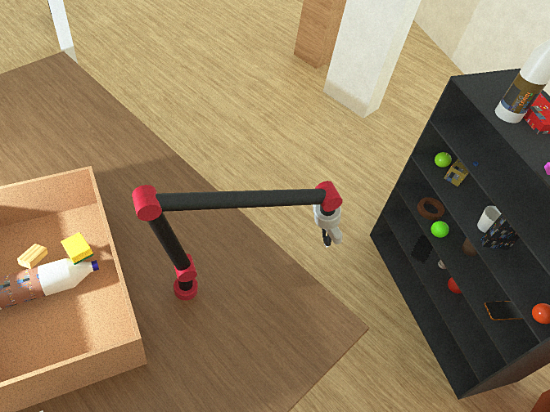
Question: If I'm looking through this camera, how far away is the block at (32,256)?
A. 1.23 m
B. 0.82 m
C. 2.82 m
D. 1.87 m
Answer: A.

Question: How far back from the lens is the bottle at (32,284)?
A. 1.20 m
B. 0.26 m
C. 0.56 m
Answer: A.

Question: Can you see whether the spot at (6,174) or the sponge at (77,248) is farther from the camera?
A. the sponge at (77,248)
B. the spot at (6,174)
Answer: B.

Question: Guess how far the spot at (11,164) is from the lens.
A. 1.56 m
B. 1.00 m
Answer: A.

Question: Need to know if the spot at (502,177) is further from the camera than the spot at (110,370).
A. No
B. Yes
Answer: B.

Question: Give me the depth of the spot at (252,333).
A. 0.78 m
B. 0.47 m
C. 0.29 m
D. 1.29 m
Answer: D.

